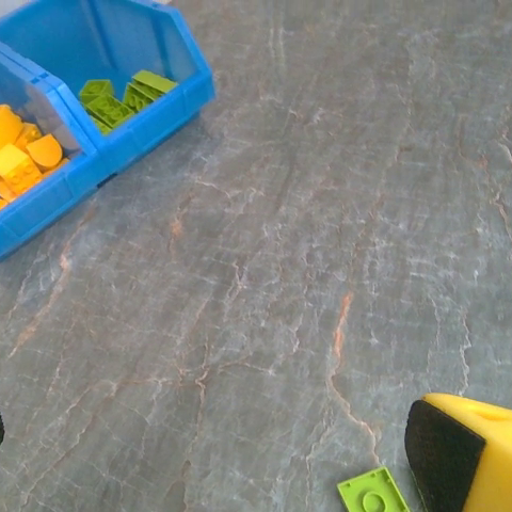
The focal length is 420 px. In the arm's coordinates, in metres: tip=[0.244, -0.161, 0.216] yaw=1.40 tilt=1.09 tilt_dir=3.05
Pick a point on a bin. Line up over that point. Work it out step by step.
Bin: pixel (22, 225)
Going straight down, the gripper lands at: (260, 507)
Gap right in the image ≈ -0.200 m
Gap up in the image ≈ 0.227 m
Image right, in the arm's axes = (cos(yaw), sin(yaw)) = (cos(1.40), sin(1.40)) = (0.170, 0.985)
Image up, in the arm's axes = (-sin(yaw), cos(yaw)) = (-0.985, 0.170)
Move = gap right · image right + gap up · image up = -0.200 · (0.170, 0.985) + 0.227 · (-0.985, 0.170) = (-0.258, -0.158) m
New position = tip + move = (0.244, -0.161) + (-0.258, -0.158) = (-0.014, -0.319) m
Distance to move = √((-0.258)² + (-0.158)²) = 0.303 m
Lined up to begin with (within 0.02 m)? 0.303 ≥ 0.02, so no
